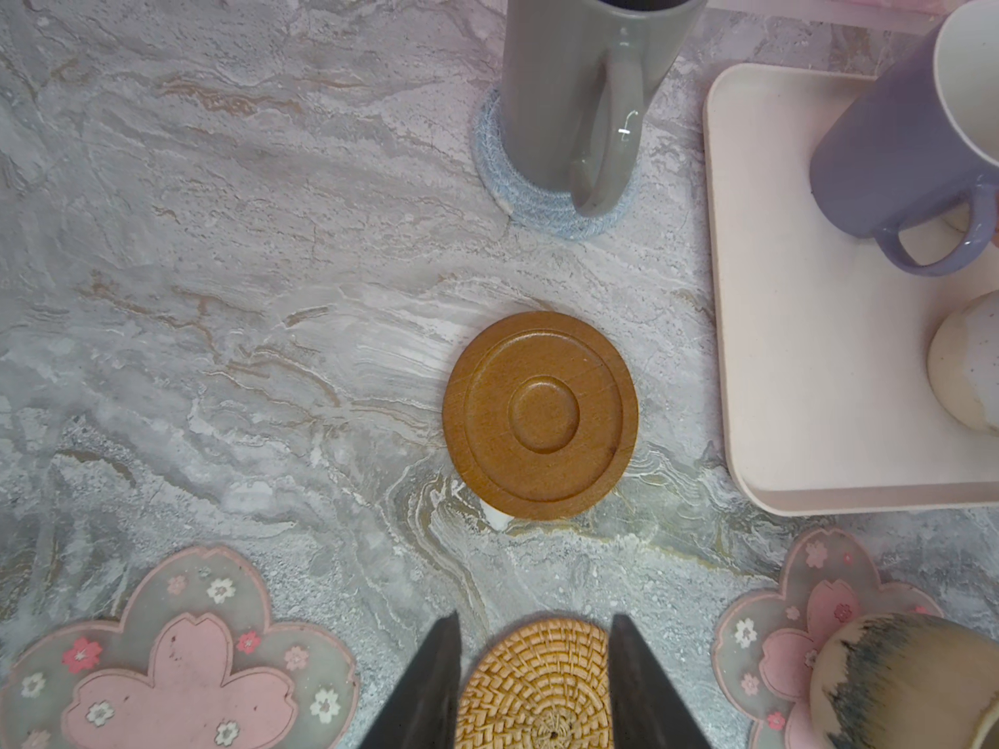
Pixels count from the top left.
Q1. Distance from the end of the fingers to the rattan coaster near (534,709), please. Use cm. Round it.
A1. My estimate: 18 cm.

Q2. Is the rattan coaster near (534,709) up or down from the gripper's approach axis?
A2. The gripper should go down.

